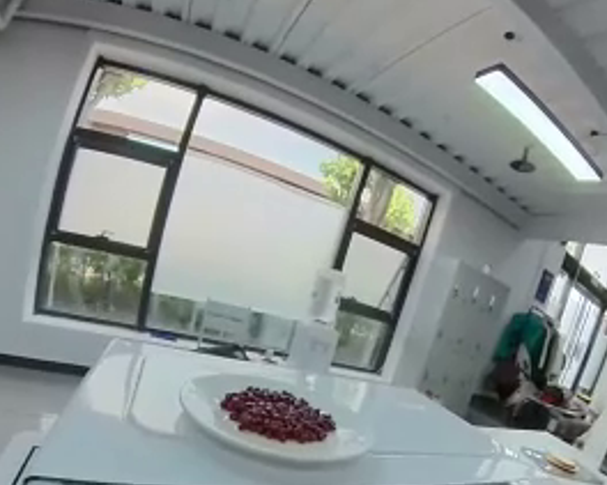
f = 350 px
Between the spot at (150, 479) and the spot at pixel (254, 256), what's closest to the camera? Reply in plain English. Answer: Should be the spot at (150, 479).
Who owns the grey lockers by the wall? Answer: I can't tell from the photo who owns the lockers.
Depth estimate for the spot at (224, 433), please. Reply in plain English. Answer: Roughly 20 cm from the viewpoint.
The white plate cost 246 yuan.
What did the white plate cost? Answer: 246 yuan
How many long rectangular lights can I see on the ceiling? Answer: There is one long rectangular light on the ceiling.
Distance of the spot at pixel (539, 357) relative to the spot at (224, 433)? Reply in plain English. Answer: They're about 501 cm apart.
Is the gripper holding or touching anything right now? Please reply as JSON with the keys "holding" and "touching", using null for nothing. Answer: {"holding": null, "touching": null}
